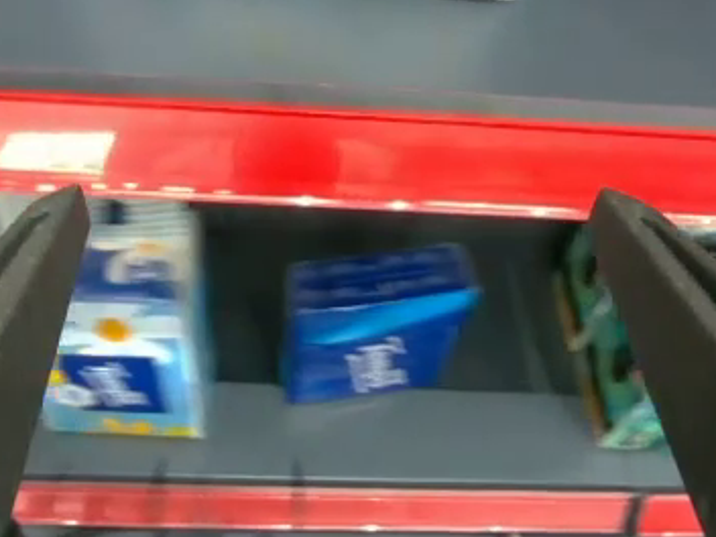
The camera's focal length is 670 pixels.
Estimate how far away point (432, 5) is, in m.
0.308
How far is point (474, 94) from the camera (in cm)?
26.7
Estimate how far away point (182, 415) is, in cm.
56.3
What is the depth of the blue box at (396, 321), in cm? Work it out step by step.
Actual size ~ 15.3 cm
Edge pixels: (285, 335), (471, 312)
Size in pixels = sqrt((471 - 285)**2 + (335 - 312)**2) = 187 px
Depth = focal length * actual size / size in pixels = 670 * 15.3 / 187 = 54.8 cm
